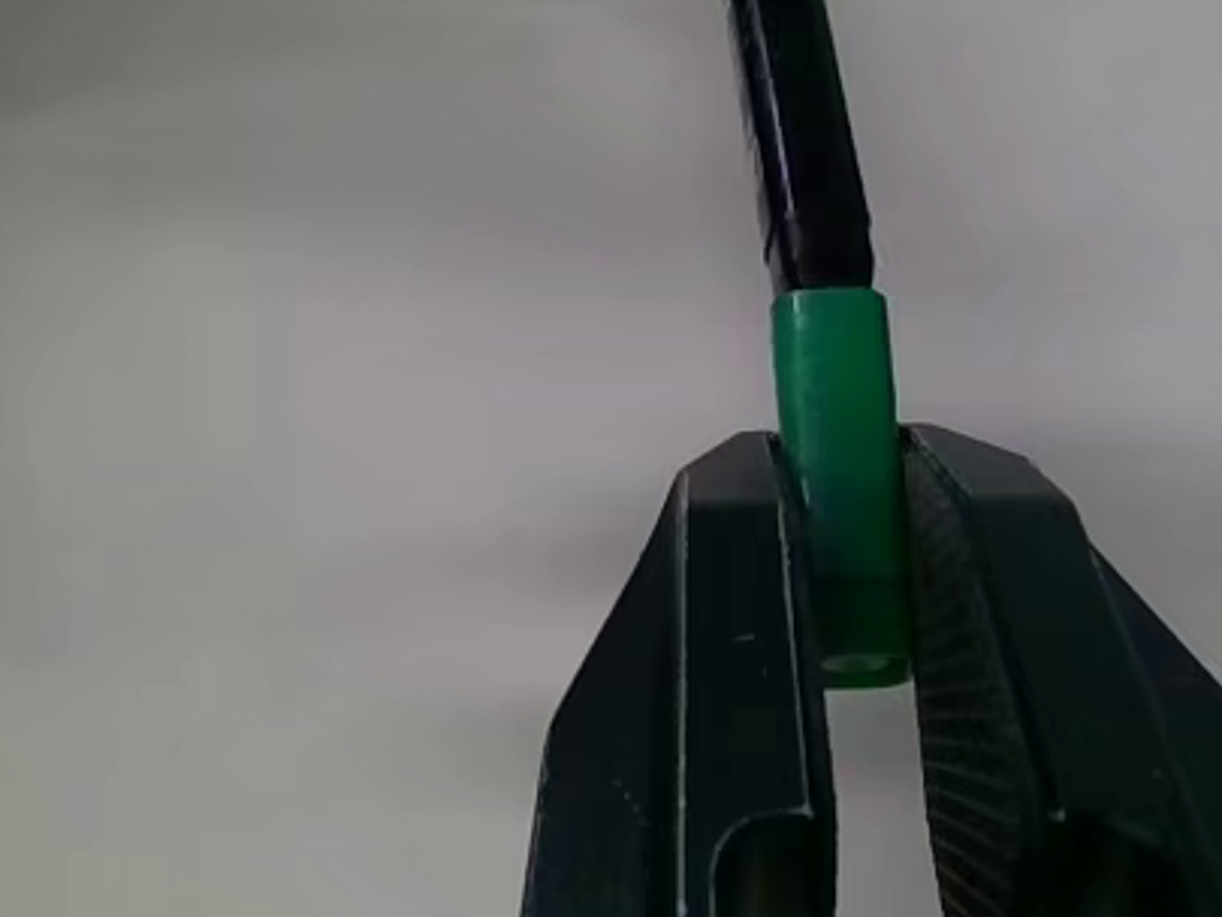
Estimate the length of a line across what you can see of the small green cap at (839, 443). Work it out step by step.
Real size ~ 3.2 cm
Opposite edges: (827, 291), (860, 685)
Size in the image = sqrt((860 - 827)**2 + (685 - 291)**2) = 395 px
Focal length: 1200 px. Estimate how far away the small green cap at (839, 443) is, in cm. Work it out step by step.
Distance = focal length * real size / size in the image = 1200 * 3.2 / 395 = 9.7 cm
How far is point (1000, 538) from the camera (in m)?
0.07
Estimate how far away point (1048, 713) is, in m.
0.06
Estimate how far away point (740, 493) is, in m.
0.08
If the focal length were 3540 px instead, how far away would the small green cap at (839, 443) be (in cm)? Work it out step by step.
Distance = focal length * real size / size in the image = 3540 * 3.2 / 395 = 28.7 cm
